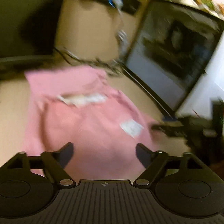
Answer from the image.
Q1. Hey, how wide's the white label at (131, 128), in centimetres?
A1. 5

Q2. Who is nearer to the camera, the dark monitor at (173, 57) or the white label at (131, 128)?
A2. white label

